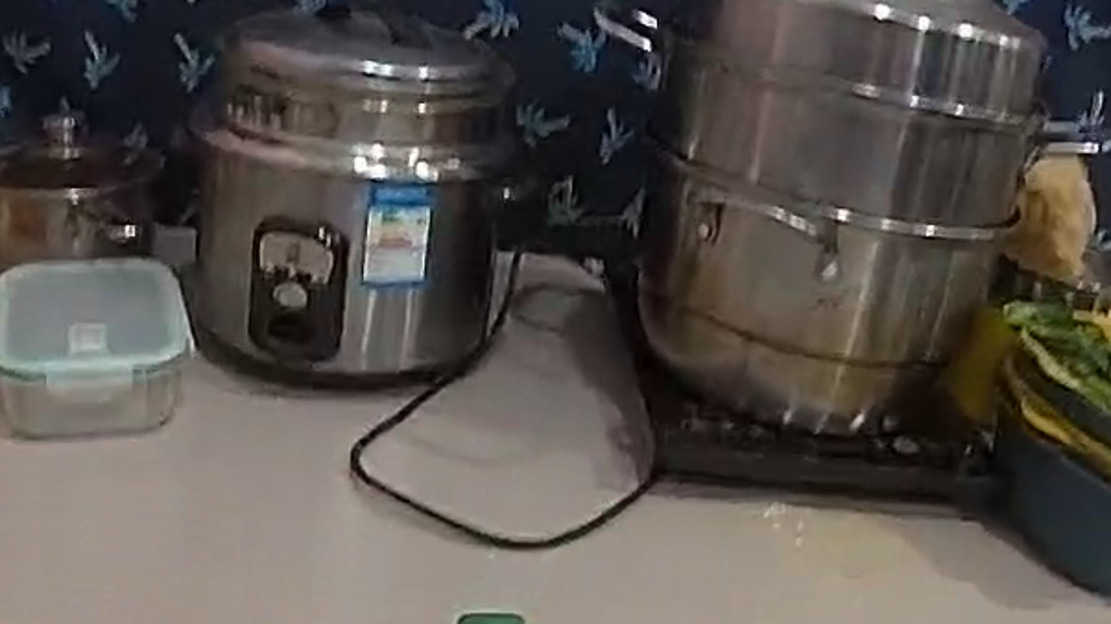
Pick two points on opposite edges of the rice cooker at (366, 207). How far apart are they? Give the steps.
True size ~ 23.0 cm
Endpoints: (200, 183), (498, 226)
Size in the image = sqrt((498 - 200)**2 + (226 - 183)**2) = 301 px
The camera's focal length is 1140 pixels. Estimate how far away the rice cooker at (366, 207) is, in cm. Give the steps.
Depth = focal length * true size / size in the image = 1140 * 23.0 / 301 = 87.1 cm
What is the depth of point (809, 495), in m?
0.819
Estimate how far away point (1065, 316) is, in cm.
76.6
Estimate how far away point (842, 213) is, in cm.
71.0
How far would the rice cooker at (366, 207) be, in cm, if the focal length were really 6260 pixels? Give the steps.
Depth = focal length * true size / size in the image = 6260 * 23.0 / 301 = 478.3 cm
